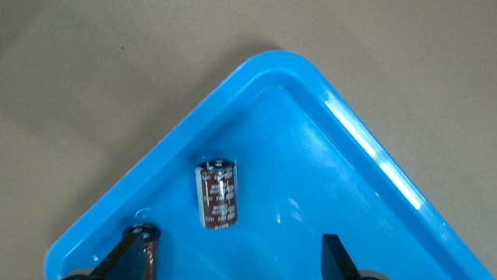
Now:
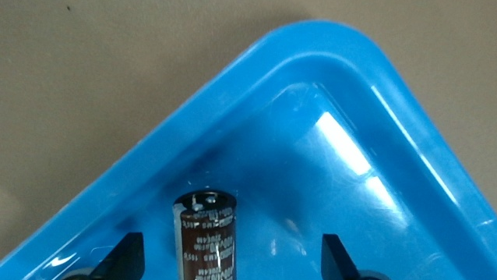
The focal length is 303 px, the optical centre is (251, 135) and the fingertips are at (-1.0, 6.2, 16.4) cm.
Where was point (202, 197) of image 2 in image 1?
[213, 163]
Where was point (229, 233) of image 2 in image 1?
[231, 183]
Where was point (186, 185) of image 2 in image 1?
[202, 157]
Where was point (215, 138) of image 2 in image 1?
[219, 124]
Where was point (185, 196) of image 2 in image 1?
[202, 163]
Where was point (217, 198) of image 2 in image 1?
[222, 163]
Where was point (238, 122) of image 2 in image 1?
[233, 113]
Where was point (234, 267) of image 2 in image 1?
[235, 206]
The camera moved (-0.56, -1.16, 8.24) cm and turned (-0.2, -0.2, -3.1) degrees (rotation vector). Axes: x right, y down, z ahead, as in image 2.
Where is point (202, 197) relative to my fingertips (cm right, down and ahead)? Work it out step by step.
In image 1: (213, 163)
Lens distortion: small
Corrected for the turn = (213, 163) rotated by (0.2, 0.2, 3.1) degrees = (213, 160)
Parallax in y = 160 - 197 = -37 px
Pixels from centre = 160 - 135 = 25 px
Depth = (focal length * move down - pixels from centre * move ahead) / parallax = (303 * (-1.16) - 25 * 8.24) / (-37) = (-351.48 - 206) / (-37) = -557.48 / (-37) = 15.1 cm
Right of the camera = (x - centre x) * depth / focal length = (202 - 251) * 15.1 / 303 = -2.4 cm
Down from the camera = (y - centre y) * depth / focal length = (197 - 135) * 15.1 / 303 = 3.1 cm
Offset = (right, down, depth) - fingertips = (-2.4, 3.1, 15.1) - (-1.0, 6.2, 16.4) = (-1.4, -3.1, -1.3) cm
Between the fingers? no
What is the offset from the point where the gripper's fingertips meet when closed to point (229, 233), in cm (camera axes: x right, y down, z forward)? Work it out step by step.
In image 1: (231, 183)
Lens distortion: small
Corrected for the turn = (231, 183) rotated by (0.2, 0.2, 3.1) degrees = (230, 181)
Parallax in y = 181 - 233 = -52 px
Pixels from centre = 181 - 135 = 46 px
Depth = (focal length * move down - pixels from centre * move ahead) / parallax = (303 * (-1.16) - 46 * 8.24) / (-52) = (-351.48 - 379.04) / (-52) = -730.52 / (-52) = 14.0 cm
Right of the camera = (x - centre x) * depth / focal length = (229 - 251) * 14.0 / 303 = -1.0 cm
Down from the camera = (y - centre y) * depth / focal length = (233 - 135) * 14.0 / 303 = 4.5 cm
Offset = (right, down, depth) - fingertips = (-1.0, 4.5, 14.0) - (-1.0, 6.2, 16.4) = (0.0, -1.7, -2.4) cm
Between the fingers? no
